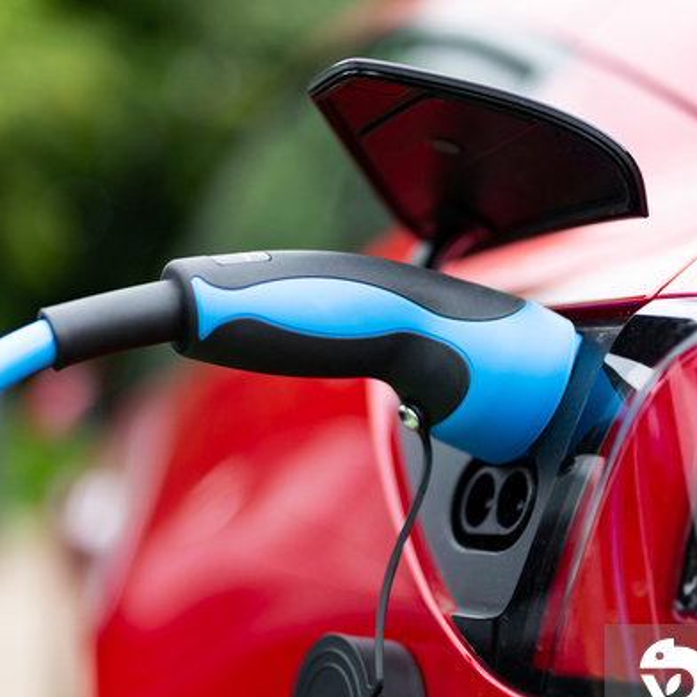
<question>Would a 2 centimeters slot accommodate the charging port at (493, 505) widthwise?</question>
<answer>no</answer>
